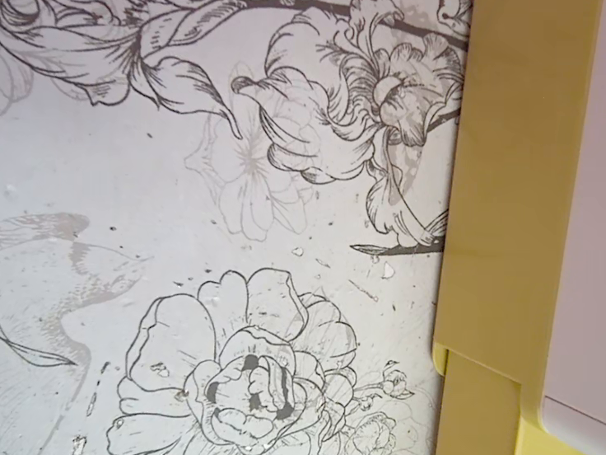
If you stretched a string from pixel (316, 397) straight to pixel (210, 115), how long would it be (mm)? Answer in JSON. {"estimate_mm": 123}
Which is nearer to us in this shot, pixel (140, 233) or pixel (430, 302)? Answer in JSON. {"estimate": "pixel (140, 233)"}
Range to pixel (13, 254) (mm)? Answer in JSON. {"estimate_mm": 201}
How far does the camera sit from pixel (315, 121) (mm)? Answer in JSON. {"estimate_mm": 238}
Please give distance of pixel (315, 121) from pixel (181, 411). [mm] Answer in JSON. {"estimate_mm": 124}
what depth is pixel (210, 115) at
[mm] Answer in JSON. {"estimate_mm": 222}
